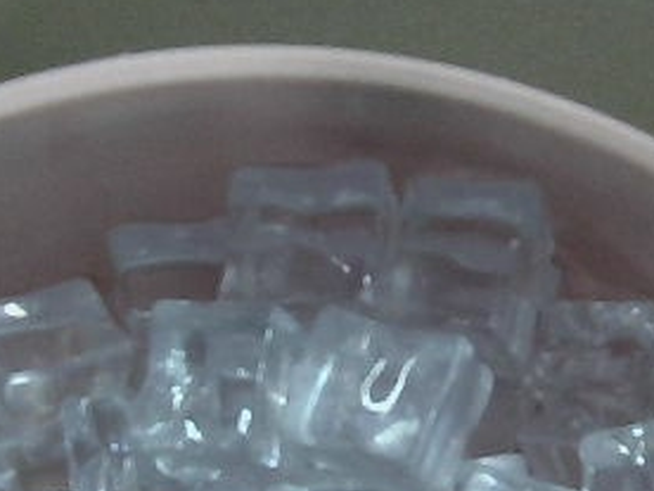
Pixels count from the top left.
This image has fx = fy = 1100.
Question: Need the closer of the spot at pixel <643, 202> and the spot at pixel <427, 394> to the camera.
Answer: spot at pixel <643, 202>

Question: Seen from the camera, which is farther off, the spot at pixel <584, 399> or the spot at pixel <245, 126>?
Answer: spot at pixel <584, 399>

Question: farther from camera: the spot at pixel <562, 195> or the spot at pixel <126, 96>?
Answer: spot at pixel <562, 195>

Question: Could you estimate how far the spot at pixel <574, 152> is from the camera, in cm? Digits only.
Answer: 13.0

